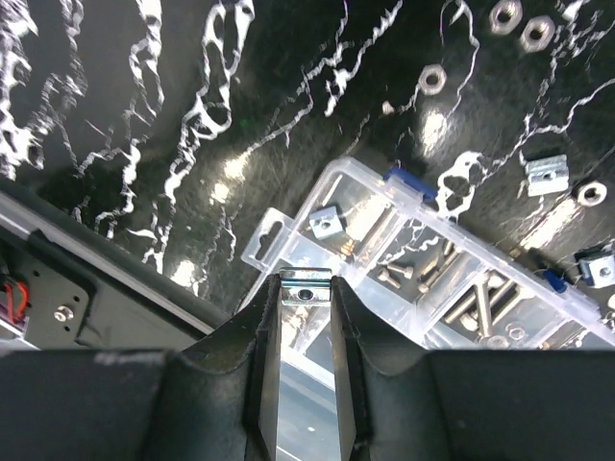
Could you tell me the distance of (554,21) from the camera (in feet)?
0.604

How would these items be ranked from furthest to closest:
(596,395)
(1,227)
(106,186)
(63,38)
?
(1,227) → (106,186) → (63,38) → (596,395)

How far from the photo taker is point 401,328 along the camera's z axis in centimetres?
25.2

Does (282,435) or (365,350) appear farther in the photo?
(282,435)

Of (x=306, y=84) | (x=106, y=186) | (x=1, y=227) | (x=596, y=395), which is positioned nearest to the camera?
(x=596, y=395)

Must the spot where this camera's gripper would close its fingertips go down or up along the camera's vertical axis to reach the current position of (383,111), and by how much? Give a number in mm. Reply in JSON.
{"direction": "up", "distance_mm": 90}

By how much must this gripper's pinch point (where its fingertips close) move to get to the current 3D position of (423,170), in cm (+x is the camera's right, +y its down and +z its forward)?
(6.9, -5.8, 7.6)

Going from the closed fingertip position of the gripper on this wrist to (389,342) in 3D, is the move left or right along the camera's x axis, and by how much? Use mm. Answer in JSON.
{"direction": "right", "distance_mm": 19}

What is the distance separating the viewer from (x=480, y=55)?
0.196 metres

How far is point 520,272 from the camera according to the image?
224mm

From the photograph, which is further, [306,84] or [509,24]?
[306,84]

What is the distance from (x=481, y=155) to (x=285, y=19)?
13.5 cm

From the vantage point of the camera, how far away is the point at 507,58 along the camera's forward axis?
19.4 cm

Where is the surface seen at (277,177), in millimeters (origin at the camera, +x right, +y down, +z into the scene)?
(-22, -38, 247)

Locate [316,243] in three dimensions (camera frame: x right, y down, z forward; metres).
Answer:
(0.004, 0.006, 0.256)

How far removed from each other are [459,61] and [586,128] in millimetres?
76

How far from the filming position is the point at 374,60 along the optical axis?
0.208m

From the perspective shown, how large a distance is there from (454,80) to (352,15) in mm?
65

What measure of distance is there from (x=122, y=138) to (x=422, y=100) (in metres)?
0.201

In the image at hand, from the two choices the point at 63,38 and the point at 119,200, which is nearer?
the point at 63,38

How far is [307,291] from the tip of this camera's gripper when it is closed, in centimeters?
0.4

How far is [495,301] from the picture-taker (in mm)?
238

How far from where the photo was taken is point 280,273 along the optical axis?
0.144 metres

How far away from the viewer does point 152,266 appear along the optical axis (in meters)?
0.300

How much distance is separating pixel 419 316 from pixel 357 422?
191 mm

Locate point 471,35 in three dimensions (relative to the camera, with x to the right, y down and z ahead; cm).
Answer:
(8.3, -10.4, 19.4)

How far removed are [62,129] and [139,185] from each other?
0.222 feet
